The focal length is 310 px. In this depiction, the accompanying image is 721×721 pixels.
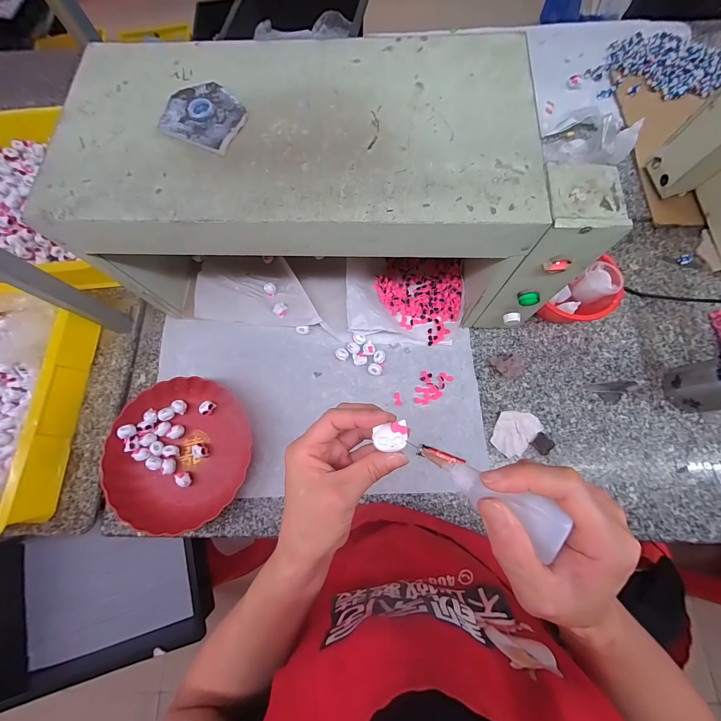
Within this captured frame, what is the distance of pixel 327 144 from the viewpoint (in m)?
0.360

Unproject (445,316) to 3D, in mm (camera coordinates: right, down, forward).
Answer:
(159, -83, 584)

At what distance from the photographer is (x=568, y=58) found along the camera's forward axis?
31.27 inches

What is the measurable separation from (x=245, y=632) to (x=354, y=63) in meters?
0.619

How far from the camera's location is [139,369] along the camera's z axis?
607 mm

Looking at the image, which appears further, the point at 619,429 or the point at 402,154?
the point at 619,429

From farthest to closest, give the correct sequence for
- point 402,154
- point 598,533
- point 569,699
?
point 402,154 → point 569,699 → point 598,533

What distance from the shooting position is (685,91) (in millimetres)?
728

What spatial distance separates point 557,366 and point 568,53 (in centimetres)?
84.7

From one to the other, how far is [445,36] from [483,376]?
49.7cm

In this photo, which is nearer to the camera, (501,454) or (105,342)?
(501,454)

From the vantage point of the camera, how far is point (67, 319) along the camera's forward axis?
534 millimetres

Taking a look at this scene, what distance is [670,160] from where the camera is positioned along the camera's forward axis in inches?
24.32

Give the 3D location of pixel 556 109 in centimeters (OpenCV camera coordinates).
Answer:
(45.6, -58.2, 72.1)

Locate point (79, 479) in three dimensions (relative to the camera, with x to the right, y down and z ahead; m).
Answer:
(-0.494, 0.209, 0.546)

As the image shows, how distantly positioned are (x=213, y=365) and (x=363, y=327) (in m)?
0.299

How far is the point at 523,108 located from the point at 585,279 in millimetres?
302

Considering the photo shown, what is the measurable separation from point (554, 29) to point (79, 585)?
1.826 meters

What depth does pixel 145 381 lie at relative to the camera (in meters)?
0.599

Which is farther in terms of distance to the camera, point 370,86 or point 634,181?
point 634,181

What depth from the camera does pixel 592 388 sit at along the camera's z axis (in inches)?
22.01

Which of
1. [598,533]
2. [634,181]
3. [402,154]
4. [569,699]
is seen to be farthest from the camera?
[634,181]

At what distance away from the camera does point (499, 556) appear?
0.167m
